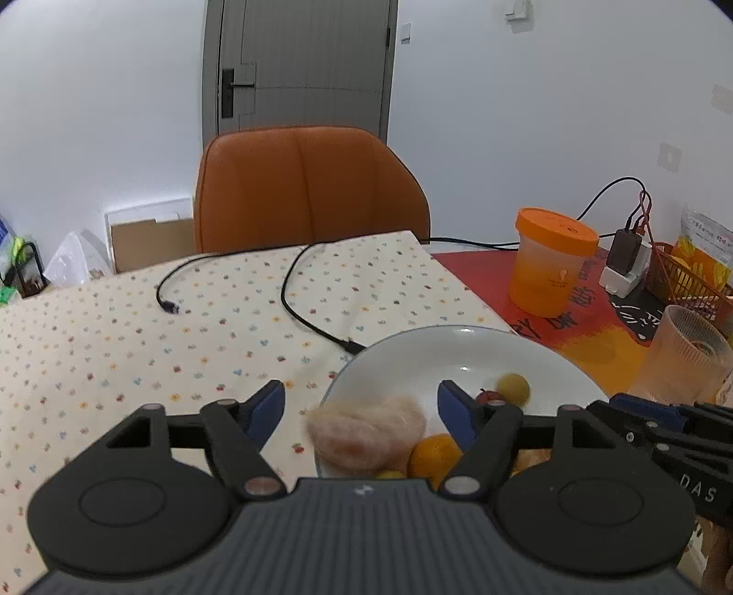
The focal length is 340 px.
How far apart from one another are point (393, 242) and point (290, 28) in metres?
1.364

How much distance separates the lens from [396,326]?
1.062 feet

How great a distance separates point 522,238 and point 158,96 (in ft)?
5.083

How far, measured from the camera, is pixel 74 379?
21.7cm

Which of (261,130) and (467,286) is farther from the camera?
(261,130)

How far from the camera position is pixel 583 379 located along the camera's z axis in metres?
0.217

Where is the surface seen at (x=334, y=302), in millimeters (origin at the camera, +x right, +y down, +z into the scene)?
(-29, -3, 348)

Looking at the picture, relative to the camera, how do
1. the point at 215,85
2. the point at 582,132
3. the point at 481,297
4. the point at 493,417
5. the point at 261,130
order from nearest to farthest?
1. the point at 493,417
2. the point at 481,297
3. the point at 261,130
4. the point at 582,132
5. the point at 215,85

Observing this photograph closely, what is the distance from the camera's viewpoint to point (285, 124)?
4.513 feet

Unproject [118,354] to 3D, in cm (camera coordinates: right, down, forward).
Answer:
(-22.4, 4.5, 25.1)

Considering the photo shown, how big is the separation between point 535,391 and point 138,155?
1.667 meters

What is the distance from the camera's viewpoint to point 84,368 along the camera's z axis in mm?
231

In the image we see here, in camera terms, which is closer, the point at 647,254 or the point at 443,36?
the point at 647,254

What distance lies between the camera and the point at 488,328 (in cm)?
26.0

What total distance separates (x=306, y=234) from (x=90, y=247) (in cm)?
130.6

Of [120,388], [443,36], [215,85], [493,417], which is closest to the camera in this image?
[493,417]

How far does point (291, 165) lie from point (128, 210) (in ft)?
3.958

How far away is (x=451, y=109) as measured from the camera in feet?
3.583

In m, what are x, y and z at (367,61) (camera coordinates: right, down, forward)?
(0.021, -1.169, 1.331)

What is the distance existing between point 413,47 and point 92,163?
1548mm

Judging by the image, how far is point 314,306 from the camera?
0.338 m

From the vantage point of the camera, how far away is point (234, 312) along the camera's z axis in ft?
1.053

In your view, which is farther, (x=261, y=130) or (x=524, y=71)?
(x=524, y=71)
